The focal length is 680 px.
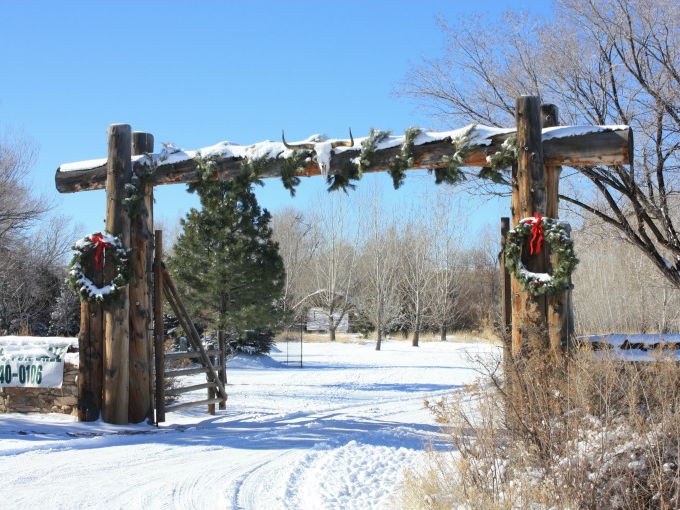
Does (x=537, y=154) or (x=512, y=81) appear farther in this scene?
(x=512, y=81)

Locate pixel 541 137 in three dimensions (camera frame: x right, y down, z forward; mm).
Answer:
(2408, -1404, 8024)

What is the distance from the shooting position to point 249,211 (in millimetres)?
19431

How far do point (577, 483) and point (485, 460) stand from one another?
26.3 inches

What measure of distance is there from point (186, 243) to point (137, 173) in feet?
29.9

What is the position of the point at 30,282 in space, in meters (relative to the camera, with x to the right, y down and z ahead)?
(-10.88, 0.97, 23.97)

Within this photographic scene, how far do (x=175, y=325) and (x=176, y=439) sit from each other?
49.8ft

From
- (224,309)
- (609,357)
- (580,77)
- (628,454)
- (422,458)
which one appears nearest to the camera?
(628,454)

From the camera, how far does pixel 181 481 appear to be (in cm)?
611

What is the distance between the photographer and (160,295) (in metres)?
10.0

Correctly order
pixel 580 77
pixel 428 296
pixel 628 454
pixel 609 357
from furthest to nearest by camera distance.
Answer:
pixel 428 296 → pixel 580 77 → pixel 609 357 → pixel 628 454

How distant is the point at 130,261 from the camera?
9.44 metres

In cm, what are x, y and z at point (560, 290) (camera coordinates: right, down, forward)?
(254, 41, 772)

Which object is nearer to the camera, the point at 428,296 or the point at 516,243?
the point at 516,243

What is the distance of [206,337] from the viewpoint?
86.1 ft

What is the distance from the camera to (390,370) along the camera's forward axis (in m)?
23.2

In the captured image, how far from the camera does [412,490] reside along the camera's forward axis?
16.6 feet

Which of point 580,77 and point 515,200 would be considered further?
point 580,77

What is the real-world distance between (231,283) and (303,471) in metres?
12.6

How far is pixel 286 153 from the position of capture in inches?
363

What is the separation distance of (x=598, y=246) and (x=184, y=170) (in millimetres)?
10735

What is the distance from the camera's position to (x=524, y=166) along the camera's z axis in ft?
26.3

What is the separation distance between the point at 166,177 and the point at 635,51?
347 inches
